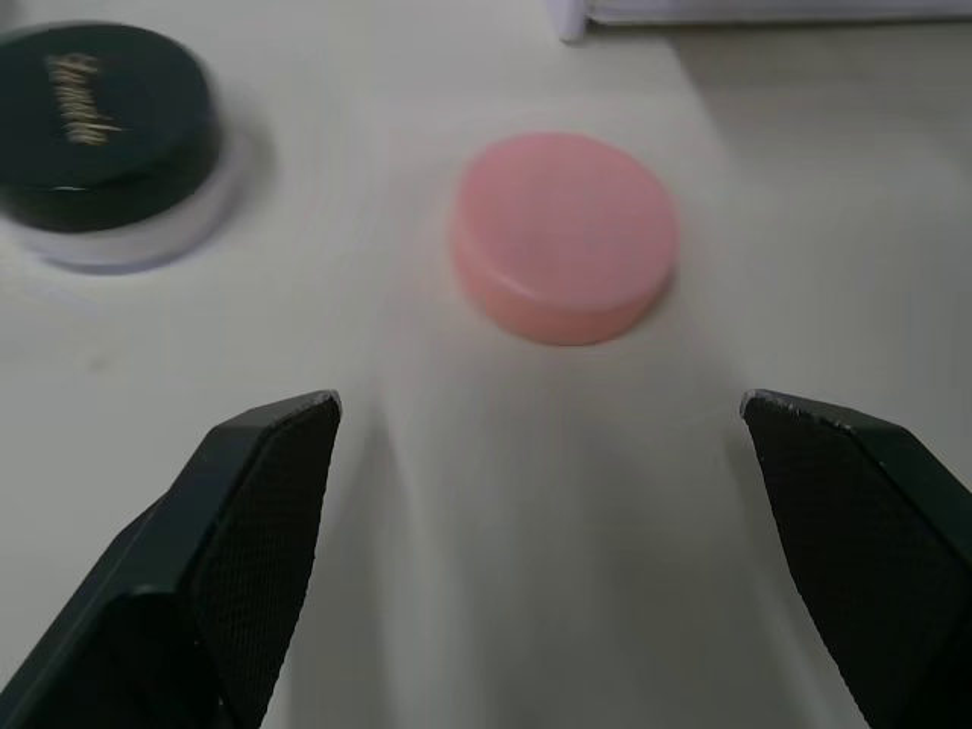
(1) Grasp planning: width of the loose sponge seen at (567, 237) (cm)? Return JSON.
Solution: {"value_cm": 5.2}
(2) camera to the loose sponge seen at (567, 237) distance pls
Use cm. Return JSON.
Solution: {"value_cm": 13.4}
